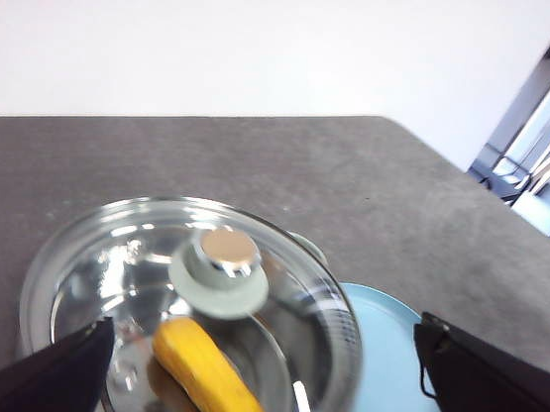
In the photo, the corn is found to the left of the gripper.
